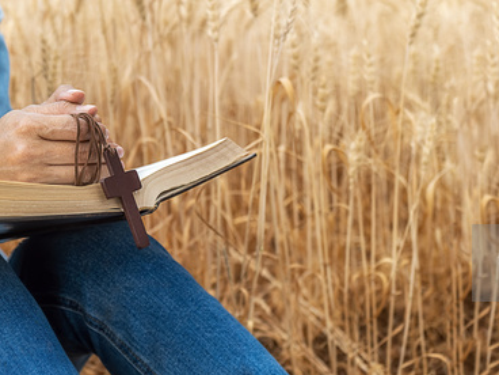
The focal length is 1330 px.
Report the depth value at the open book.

93.2 cm

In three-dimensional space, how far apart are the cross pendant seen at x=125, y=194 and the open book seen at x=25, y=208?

10.1 cm

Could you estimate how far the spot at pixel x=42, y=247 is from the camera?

115.5 cm

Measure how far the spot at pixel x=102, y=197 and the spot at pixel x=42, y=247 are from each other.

16.8 cm

